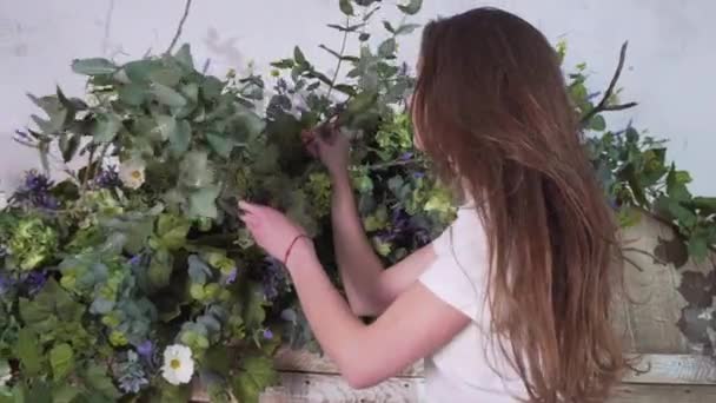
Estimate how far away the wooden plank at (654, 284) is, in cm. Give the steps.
Edge pixels: (650, 217), (655, 353)
True span ≈ 16.7 cm
Span in the image = sqrt((655 - 650)^2 + (353 - 217)^2) = 136 px
Focal length ≈ 930 px
Depth = focal length * true span / span in the image = 930 * 16.7 / 136 = 114.2 cm
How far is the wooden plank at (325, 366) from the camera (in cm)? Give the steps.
Edge pixels: (275, 359), (423, 366)
True span ≈ 16.4 cm
Span in the image = sqrt((423 - 275)^2 + (366 - 359)^2) = 148 px
Depth = focal length * true span / span in the image = 930 * 16.4 / 148 = 103.1 cm
